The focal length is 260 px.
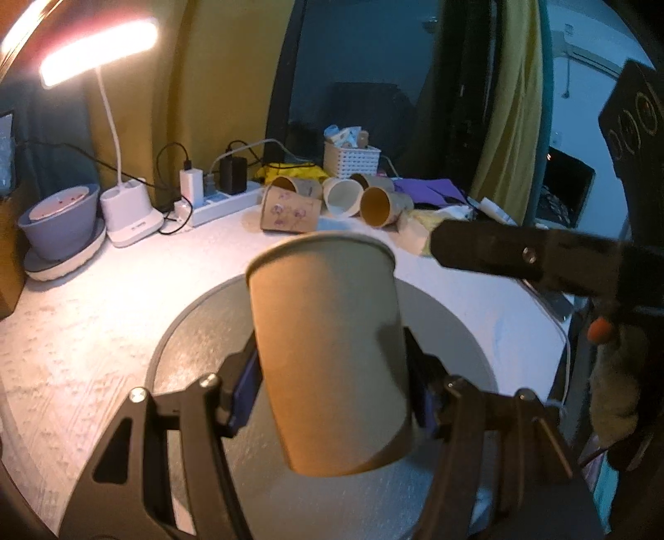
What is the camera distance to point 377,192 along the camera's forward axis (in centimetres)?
41.7

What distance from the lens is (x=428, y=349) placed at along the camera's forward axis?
0.221m

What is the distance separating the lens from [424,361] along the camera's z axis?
0.286 ft

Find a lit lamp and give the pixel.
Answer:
(100, 46)

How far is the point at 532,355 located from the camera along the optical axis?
0.720ft

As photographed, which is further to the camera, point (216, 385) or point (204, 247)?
point (204, 247)

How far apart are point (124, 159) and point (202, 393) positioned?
0.430 meters

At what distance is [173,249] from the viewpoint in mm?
308

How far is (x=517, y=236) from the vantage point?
0.065 m

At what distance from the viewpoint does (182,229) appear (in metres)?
0.356

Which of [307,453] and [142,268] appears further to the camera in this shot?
[142,268]

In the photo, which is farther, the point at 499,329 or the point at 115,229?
the point at 115,229

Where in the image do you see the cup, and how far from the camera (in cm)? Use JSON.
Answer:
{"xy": [332, 349], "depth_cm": 7.4}

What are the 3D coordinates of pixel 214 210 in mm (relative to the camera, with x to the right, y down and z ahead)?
(-195, -97, 389)

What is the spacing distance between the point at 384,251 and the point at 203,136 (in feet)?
1.408

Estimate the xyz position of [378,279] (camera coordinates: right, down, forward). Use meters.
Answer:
(0.017, 0.004, 0.089)

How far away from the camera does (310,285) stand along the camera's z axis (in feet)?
0.264

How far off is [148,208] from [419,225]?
0.450 metres
